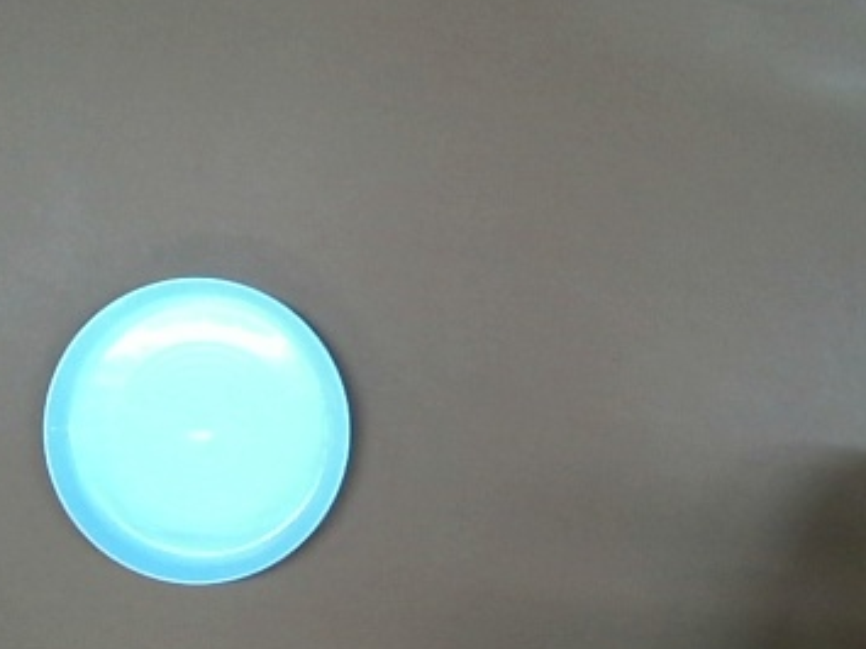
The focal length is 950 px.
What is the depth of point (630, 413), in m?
0.589
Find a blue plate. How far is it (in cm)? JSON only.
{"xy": [198, 403], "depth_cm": 58.1}
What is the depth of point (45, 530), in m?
0.589
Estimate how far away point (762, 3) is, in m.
0.583
